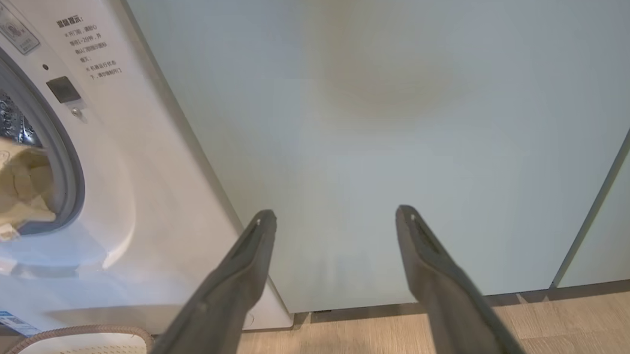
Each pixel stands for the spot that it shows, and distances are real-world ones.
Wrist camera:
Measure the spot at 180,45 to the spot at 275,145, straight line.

111 mm

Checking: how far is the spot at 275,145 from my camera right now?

284 mm

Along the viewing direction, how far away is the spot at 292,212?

341 mm

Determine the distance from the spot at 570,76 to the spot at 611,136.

97 mm

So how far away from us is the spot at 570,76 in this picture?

228 mm

